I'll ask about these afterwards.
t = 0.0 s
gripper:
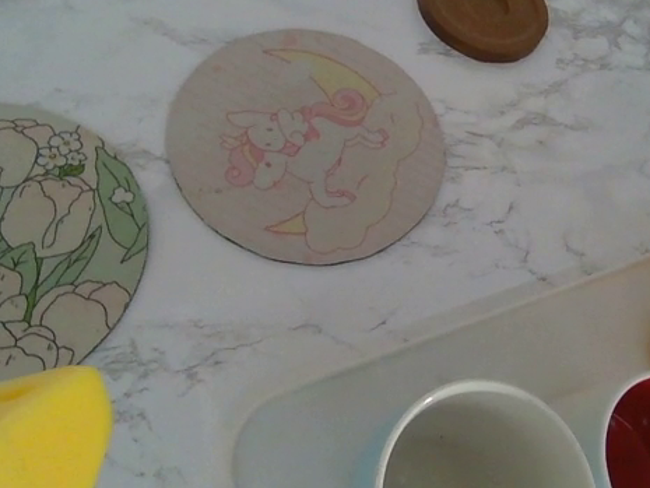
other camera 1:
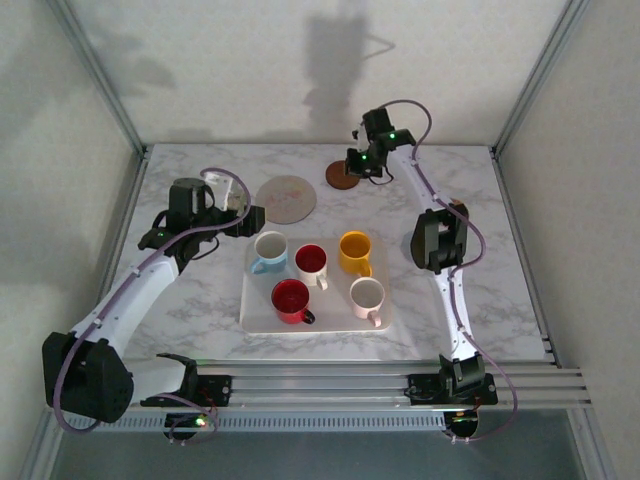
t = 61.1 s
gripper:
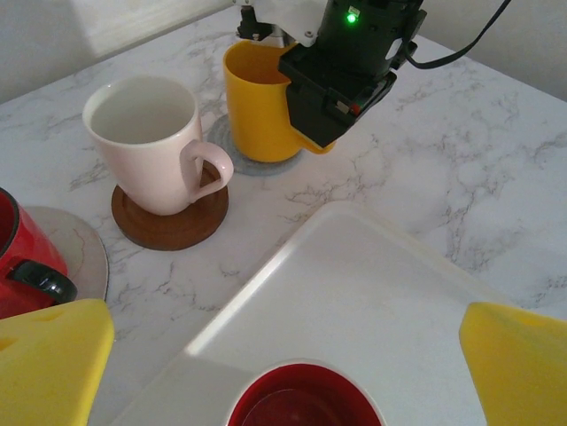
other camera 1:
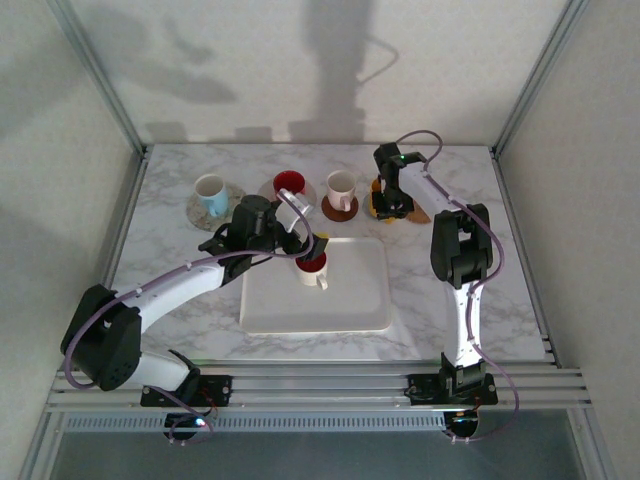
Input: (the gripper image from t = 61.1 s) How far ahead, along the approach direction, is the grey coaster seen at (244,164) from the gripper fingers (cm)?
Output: 27.8 cm
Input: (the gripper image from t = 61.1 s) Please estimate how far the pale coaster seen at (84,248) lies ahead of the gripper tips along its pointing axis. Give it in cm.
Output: 17.5 cm
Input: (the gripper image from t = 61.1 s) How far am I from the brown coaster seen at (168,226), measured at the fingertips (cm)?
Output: 24.3 cm
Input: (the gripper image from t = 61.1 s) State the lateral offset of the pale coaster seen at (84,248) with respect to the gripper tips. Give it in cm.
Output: 17.7 cm left
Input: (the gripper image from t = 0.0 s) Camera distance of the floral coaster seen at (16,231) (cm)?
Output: 29.0 cm
